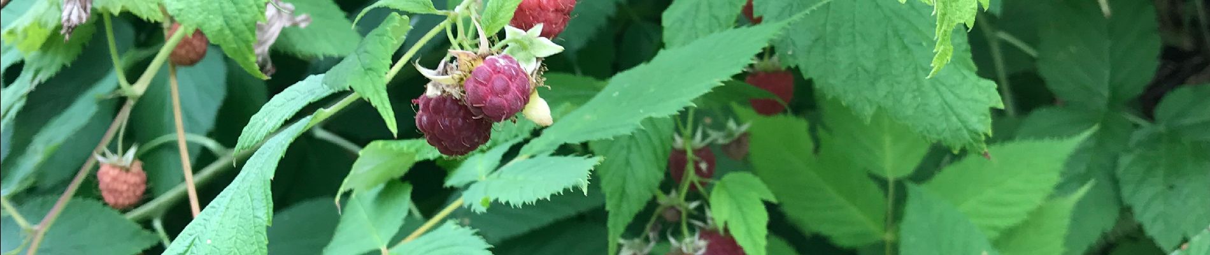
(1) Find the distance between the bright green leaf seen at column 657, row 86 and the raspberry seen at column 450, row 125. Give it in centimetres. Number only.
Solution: 6.7
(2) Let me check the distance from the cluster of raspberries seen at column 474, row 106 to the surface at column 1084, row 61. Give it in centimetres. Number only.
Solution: 25.3
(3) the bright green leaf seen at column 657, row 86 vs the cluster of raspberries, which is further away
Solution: bright green leaf
